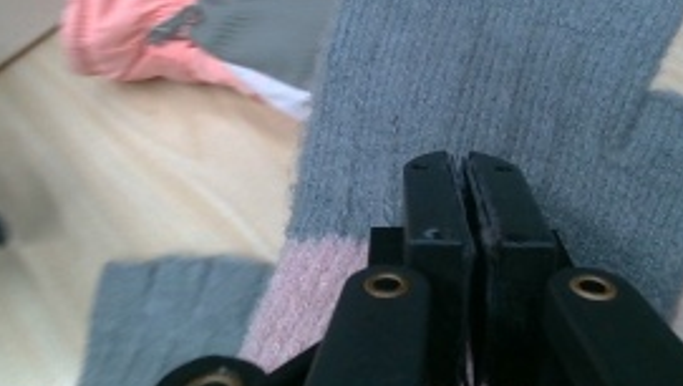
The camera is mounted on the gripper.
Operator: From this vantage point, how far off is point (318, 248) in metres? Leave out the unit.
Robot: 0.151
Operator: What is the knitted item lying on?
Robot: The knitted item is on a light wooden surface.
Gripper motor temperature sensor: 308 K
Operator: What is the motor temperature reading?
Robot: 308 K
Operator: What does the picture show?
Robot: A black gripper is held over a grey and pink knitted item on a pale wooden surface.
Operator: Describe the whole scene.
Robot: A black two-jaw gripper reaches in over a grey ribbed knit item with a pink section. Another piece of grey fabric lies at the lower left, and a blurry coral-pink and grey item is at the upper left. They rest on a light wood-grain surface.
